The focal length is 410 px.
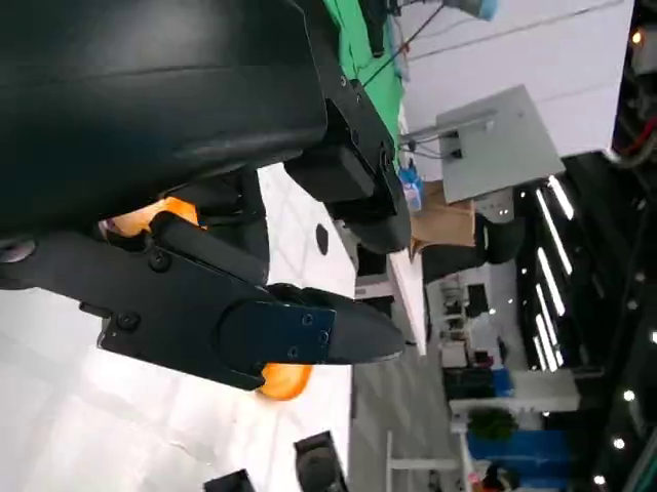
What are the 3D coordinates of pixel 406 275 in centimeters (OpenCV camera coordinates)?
(22.6, 8.7, 127.2)

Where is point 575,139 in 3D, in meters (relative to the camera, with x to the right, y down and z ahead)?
(1.256, -0.564, 2.083)

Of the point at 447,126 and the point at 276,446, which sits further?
the point at 447,126

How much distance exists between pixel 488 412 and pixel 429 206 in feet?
15.248

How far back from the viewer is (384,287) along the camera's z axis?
1287mm

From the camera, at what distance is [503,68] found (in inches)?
75.65

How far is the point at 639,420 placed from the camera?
3.486 meters

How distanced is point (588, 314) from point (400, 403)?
90.96 inches

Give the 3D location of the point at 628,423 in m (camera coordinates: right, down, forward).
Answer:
(2.791, 1.678, 3.780)

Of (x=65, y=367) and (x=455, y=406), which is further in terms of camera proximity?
(x=455, y=406)

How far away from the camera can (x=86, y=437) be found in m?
0.246

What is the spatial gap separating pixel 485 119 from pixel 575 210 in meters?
3.424

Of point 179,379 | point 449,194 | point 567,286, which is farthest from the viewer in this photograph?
point 567,286

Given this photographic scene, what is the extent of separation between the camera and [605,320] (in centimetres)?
412.9

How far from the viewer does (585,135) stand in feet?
6.743

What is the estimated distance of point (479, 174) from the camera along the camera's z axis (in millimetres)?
1258

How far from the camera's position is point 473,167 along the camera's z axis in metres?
1.290

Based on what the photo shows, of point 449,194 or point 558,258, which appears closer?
point 449,194

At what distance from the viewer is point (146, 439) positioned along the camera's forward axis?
289mm

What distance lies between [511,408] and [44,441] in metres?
5.595

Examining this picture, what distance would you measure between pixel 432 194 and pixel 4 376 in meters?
1.291

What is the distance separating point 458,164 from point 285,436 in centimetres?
109.3

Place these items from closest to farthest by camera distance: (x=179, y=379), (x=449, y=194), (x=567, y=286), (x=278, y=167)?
(x=179, y=379)
(x=278, y=167)
(x=449, y=194)
(x=567, y=286)
